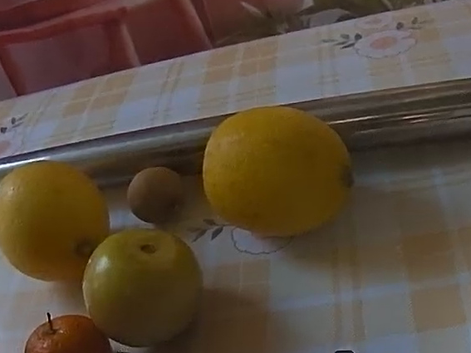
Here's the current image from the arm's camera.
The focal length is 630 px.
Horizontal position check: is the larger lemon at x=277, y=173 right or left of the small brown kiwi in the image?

Right.

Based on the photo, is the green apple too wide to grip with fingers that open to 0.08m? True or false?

False.

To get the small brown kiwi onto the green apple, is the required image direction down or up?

Down.

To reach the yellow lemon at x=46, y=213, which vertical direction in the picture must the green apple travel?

Up.

